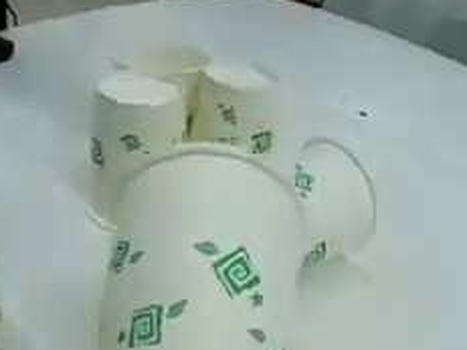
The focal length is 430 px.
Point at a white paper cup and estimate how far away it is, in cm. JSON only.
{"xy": [332, 183], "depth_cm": 22.3}
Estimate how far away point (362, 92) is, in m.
0.54
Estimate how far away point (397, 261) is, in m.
0.27
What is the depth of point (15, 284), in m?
0.22
